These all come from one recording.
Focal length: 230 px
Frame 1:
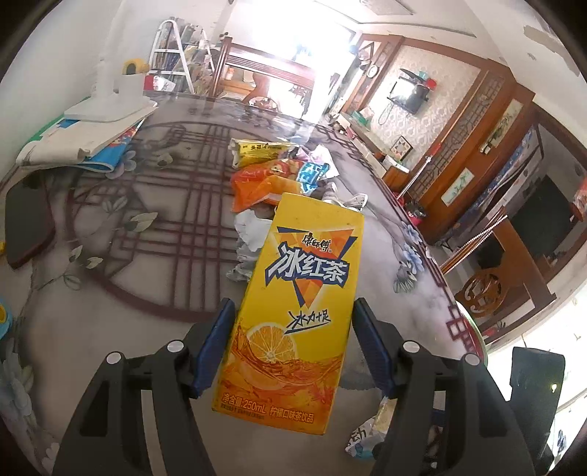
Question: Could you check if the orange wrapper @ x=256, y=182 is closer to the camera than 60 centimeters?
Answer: Yep

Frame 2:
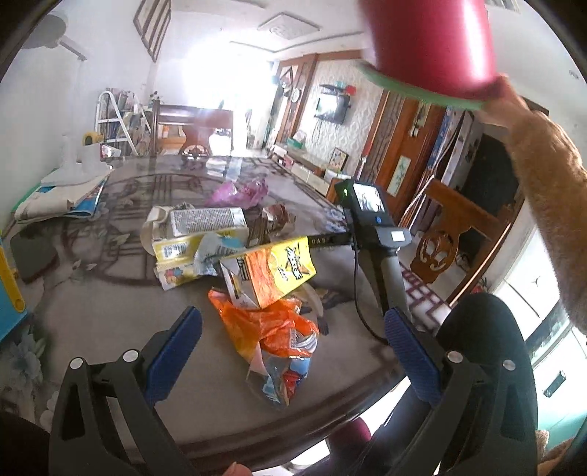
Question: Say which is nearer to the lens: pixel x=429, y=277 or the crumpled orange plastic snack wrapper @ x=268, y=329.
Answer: Weighing pixel x=429, y=277 against the crumpled orange plastic snack wrapper @ x=268, y=329 for camera distance, the nearer is the crumpled orange plastic snack wrapper @ x=268, y=329.

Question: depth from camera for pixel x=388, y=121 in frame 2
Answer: The estimated depth of pixel x=388, y=121 in frame 2 from the camera is 221 centimeters.

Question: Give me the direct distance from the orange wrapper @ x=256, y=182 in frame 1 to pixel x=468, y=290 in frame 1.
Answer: The straight-line distance between the orange wrapper @ x=256, y=182 in frame 1 and pixel x=468, y=290 in frame 1 is 83 centimeters.

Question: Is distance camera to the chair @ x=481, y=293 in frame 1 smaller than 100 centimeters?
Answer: Yep

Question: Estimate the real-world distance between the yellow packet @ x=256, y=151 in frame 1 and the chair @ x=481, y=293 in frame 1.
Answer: The straight-line distance between the yellow packet @ x=256, y=151 in frame 1 and the chair @ x=481, y=293 in frame 1 is 85 centimeters.

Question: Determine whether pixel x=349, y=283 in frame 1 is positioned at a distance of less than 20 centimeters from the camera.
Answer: Yep

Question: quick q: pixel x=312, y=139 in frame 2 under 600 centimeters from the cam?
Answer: Yep

